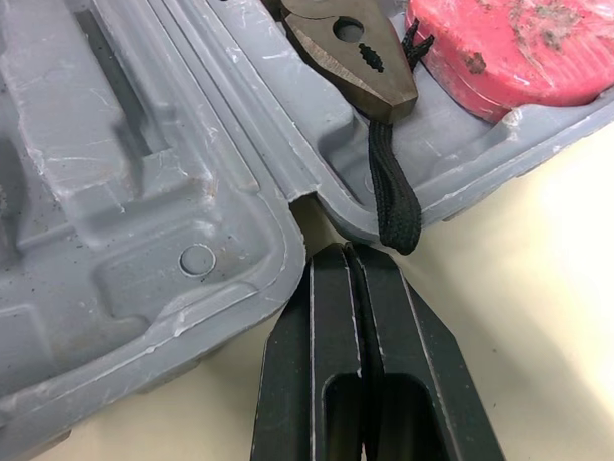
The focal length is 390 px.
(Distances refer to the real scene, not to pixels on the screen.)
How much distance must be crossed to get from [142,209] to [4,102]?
0.044 m

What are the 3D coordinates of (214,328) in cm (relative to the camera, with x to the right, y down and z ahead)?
(-1.6, 1.7, 6.9)

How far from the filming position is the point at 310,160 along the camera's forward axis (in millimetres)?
89

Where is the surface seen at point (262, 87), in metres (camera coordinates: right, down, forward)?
(-0.011, -0.035, 0.096)

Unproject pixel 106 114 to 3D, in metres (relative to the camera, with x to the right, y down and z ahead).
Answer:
(-0.046, -0.027, 0.090)

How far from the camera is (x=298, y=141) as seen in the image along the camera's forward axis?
91mm

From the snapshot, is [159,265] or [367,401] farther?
[159,265]

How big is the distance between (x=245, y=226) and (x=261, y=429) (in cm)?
4.2

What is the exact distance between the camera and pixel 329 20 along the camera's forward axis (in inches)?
4.16

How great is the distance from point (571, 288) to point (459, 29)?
0.074 meters

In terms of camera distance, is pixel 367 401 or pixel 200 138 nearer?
pixel 367 401

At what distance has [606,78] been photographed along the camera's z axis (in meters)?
0.098

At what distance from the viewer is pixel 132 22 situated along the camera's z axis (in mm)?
102

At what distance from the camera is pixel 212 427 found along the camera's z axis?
7.7cm

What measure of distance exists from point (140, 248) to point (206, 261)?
0.015 meters

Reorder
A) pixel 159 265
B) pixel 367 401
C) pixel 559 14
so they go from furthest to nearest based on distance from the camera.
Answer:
pixel 559 14 > pixel 159 265 > pixel 367 401

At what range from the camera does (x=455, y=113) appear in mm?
109

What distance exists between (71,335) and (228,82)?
0.066 meters

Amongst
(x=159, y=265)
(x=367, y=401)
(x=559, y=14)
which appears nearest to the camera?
(x=367, y=401)

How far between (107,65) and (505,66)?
10.2cm

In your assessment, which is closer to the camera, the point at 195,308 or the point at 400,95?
the point at 195,308

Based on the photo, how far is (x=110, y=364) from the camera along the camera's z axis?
64 millimetres

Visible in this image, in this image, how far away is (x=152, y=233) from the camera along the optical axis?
8.5 centimetres
